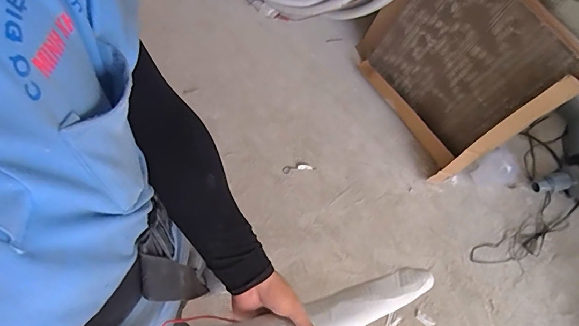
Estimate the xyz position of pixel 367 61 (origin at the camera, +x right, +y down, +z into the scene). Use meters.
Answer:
(0.331, -0.431, 1.693)

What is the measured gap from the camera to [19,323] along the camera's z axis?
0.250m

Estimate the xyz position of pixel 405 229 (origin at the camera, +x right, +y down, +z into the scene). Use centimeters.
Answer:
(43.1, 24.7, 148.8)

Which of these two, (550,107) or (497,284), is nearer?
(550,107)

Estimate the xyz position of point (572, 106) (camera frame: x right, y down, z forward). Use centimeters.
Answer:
(116.2, -23.0, 163.9)

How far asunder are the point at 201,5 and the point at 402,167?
1361 millimetres

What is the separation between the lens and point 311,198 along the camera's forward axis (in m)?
1.525

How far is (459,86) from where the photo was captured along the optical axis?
1449mm

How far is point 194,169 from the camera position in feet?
1.641

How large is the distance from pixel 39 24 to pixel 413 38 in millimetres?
1520

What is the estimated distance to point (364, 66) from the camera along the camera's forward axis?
1697 millimetres

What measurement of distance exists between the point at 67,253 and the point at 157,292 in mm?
148

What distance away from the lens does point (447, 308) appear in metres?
1.384

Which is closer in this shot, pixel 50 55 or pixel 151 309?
pixel 50 55

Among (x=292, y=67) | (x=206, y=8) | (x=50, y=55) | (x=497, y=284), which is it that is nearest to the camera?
(x=50, y=55)

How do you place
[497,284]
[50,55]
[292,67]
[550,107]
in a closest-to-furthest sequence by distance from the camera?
[50,55], [550,107], [497,284], [292,67]

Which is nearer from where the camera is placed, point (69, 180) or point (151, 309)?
point (69, 180)

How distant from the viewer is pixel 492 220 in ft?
4.984

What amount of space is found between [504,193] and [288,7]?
119.6 cm

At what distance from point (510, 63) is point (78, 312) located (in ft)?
4.693

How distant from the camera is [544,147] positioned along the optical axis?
1.636m

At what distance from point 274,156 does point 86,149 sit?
1.282 meters

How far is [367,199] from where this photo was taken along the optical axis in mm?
1532
